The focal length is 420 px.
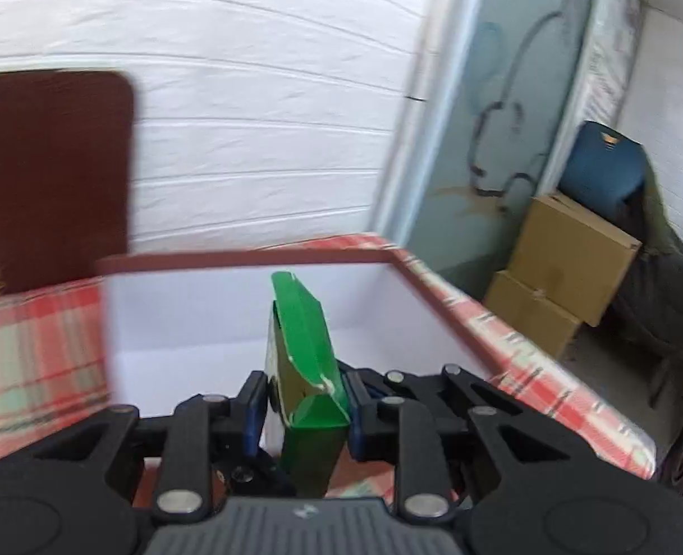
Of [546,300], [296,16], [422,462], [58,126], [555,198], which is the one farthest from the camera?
[555,198]

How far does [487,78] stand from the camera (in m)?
0.78

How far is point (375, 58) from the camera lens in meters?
0.59

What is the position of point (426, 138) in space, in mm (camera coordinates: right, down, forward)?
(157, -251, 726)

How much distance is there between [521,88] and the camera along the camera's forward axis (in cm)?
90.6

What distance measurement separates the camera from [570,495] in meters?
0.06

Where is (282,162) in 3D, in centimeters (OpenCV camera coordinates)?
(-8.3, -16.4, 57.6)

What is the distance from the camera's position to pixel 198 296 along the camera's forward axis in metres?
0.34

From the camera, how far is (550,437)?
77 millimetres

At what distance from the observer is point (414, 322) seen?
386mm

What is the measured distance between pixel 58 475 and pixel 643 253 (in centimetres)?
165.1

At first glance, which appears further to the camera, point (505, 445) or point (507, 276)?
point (507, 276)

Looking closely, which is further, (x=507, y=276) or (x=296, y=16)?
(x=507, y=276)

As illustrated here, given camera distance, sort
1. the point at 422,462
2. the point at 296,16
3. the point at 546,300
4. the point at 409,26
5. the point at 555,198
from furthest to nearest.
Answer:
the point at 555,198
the point at 546,300
the point at 409,26
the point at 296,16
the point at 422,462

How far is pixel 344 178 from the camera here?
68.1 cm

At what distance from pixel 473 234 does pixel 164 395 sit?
96.5cm

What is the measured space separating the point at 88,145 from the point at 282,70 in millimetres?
265

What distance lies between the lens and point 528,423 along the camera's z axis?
84 mm

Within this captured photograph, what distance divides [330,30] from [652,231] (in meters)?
1.30

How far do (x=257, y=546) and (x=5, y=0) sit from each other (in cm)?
45.1

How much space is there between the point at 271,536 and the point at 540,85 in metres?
1.22

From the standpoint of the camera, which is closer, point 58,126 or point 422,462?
point 422,462

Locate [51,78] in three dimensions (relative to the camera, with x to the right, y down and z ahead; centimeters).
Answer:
(-26.8, -19.2, 29.2)
